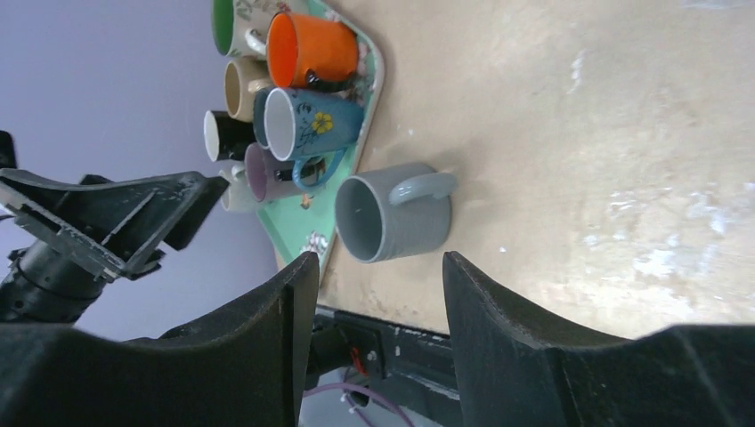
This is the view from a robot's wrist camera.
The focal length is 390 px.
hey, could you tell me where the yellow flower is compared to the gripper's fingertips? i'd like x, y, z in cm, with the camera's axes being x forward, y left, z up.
28.4, 6.7, 12.5
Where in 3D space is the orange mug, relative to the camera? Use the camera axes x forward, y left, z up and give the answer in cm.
42.9, 8.0, 19.1
